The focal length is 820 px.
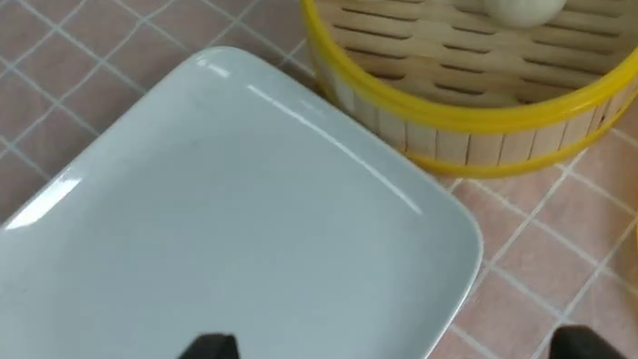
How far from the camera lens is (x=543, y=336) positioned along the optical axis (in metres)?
0.45

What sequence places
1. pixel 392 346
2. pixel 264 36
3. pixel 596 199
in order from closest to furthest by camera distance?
pixel 392 346, pixel 596 199, pixel 264 36

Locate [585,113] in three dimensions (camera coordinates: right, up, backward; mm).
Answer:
(150, 37, -459)

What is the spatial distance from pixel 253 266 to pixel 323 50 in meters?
0.14

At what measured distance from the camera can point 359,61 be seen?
52.2 centimetres

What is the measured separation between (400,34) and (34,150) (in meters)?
0.25

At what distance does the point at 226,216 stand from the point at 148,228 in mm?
48

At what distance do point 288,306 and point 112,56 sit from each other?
0.743 ft

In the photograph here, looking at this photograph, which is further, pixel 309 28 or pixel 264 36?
pixel 264 36

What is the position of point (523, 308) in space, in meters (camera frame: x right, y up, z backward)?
(0.115, -0.073, -0.460)

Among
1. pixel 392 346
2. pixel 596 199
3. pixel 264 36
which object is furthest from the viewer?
pixel 264 36

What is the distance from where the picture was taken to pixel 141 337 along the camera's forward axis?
18.73 inches

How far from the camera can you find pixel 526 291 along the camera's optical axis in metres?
0.47

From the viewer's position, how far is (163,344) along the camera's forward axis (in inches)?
18.60

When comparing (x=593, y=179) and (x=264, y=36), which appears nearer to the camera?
(x=593, y=179)

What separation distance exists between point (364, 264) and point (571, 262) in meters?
0.12

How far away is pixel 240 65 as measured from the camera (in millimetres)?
541

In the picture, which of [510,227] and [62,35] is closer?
[510,227]

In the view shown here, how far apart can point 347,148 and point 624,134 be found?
6.81 inches

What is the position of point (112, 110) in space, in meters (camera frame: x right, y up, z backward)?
(-0.137, 0.046, -0.557)

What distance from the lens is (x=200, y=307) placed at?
480 millimetres

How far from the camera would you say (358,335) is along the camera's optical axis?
46.1 cm

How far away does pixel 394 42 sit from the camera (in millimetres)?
528
